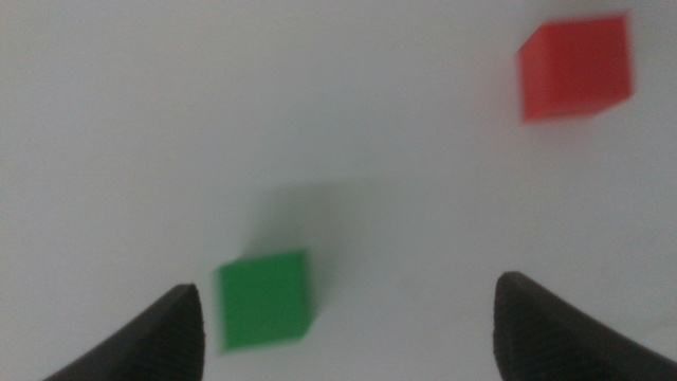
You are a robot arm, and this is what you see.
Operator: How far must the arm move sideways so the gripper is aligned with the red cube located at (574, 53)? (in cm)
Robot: 13.7 centimetres to the right
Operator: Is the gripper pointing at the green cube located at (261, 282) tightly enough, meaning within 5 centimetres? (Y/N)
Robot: N
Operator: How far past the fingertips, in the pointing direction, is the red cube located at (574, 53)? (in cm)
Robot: about 19.6 centimetres
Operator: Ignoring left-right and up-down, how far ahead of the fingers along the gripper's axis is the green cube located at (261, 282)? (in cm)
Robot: about 14.6 centimetres
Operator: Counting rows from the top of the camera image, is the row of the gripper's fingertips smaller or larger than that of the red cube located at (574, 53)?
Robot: larger
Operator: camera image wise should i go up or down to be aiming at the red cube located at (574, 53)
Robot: up
